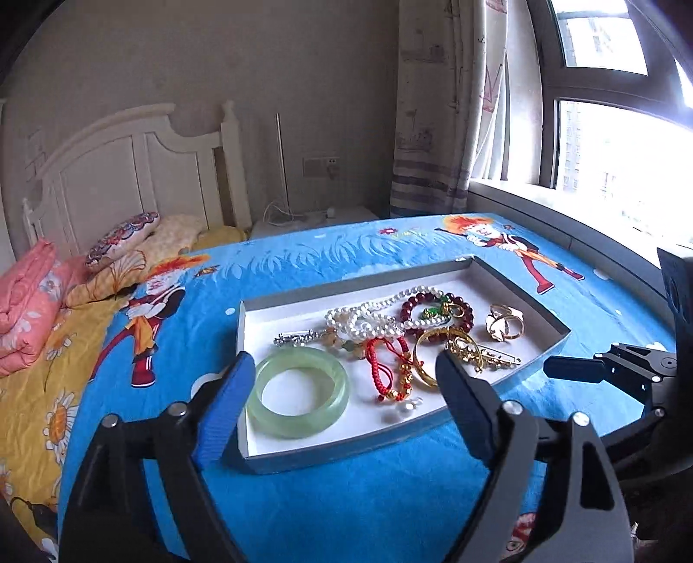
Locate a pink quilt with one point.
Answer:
(26, 308)

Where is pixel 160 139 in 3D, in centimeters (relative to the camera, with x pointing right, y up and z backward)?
(-80.1, 63.2, -82.2)

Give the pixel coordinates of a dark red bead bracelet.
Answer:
(438, 310)

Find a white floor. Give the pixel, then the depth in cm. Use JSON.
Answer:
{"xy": [276, 443], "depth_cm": 15.8}

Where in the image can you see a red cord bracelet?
[388, 368]

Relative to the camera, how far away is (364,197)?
1.22 meters

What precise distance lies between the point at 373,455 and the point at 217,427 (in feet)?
0.41

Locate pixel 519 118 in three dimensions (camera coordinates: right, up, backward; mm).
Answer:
(619, 594, -659)

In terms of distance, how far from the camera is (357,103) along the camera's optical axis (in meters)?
0.98

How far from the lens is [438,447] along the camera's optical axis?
15.1 centimetres

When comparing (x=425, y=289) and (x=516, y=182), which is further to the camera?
(x=516, y=182)

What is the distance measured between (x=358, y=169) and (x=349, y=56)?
560 millimetres

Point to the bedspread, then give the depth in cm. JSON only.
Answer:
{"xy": [347, 498], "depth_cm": 12.6}

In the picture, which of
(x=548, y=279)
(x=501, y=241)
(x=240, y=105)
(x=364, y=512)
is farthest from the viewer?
(x=240, y=105)

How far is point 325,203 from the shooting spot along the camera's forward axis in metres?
1.19

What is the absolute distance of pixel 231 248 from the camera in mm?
466

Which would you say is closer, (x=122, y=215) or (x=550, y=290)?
(x=550, y=290)

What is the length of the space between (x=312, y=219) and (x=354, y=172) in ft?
1.06

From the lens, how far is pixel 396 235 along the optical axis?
47.3cm

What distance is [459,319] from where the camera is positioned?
25.6 centimetres

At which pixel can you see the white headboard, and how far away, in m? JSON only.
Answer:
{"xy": [130, 165], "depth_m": 0.823}

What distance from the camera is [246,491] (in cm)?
12.6

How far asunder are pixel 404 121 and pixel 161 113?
102.3 centimetres
